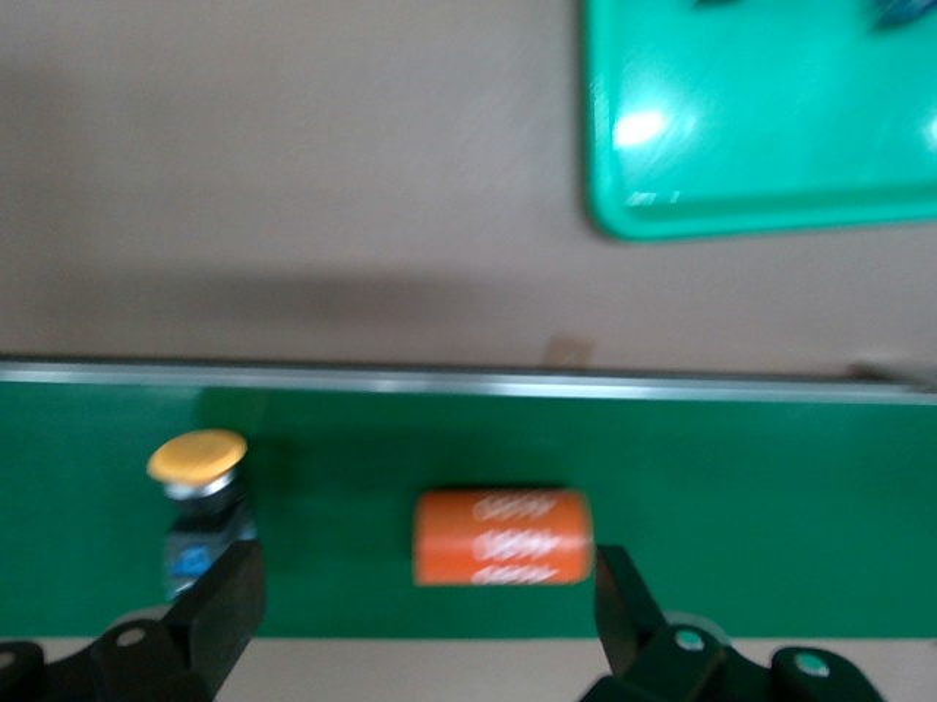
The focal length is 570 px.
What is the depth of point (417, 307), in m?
0.341
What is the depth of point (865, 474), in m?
0.306
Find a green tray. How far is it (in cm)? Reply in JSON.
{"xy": [747, 116], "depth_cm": 32.1}
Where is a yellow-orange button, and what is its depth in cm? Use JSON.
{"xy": [196, 459], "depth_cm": 26.1}
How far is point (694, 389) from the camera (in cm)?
29.1
